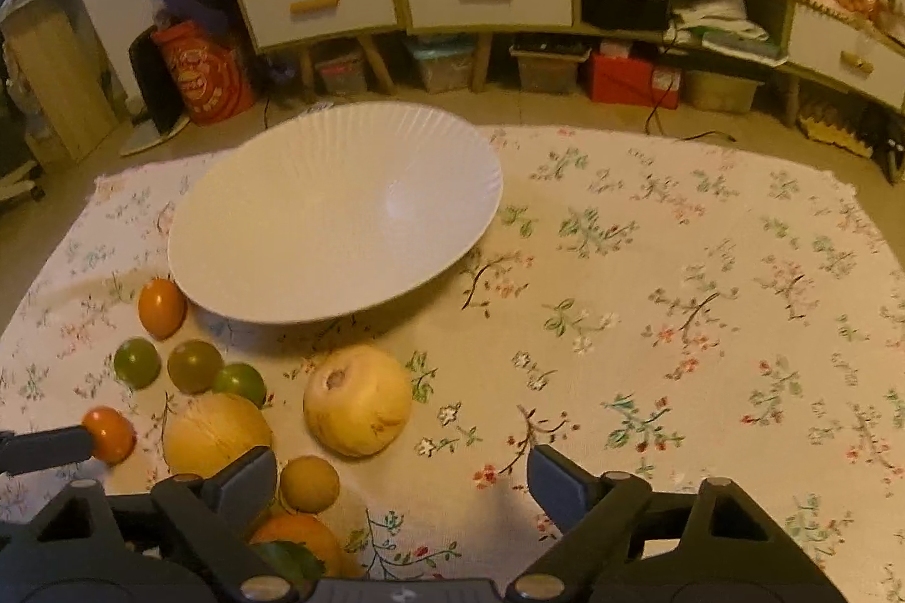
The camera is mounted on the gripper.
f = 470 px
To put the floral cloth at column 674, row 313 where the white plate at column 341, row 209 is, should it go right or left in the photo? Left.
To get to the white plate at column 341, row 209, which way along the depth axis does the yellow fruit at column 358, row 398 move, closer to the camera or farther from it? Farther.
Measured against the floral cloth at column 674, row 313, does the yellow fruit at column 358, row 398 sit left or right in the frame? Left.
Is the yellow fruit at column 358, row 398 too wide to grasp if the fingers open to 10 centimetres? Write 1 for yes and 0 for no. 0
